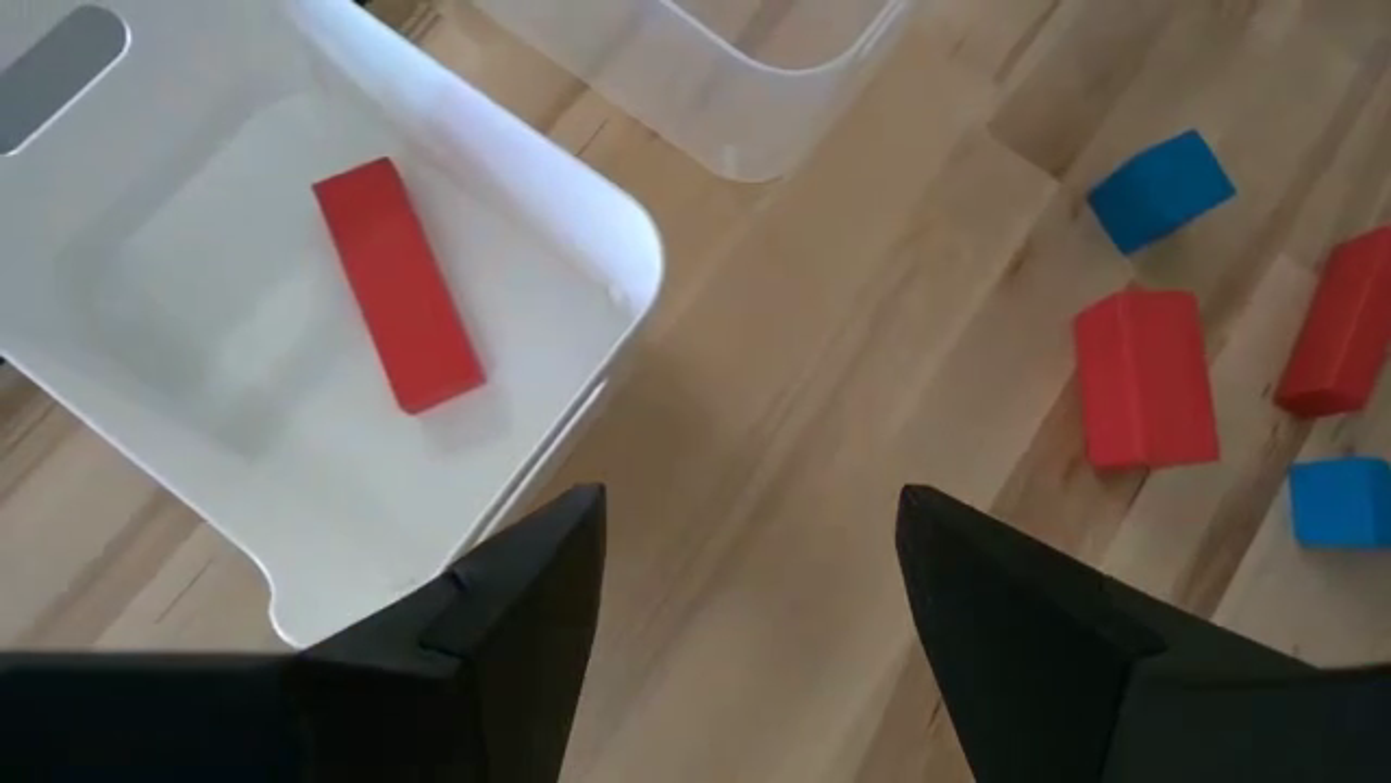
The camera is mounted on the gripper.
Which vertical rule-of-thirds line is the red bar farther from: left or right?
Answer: right
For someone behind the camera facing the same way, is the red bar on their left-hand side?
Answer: yes
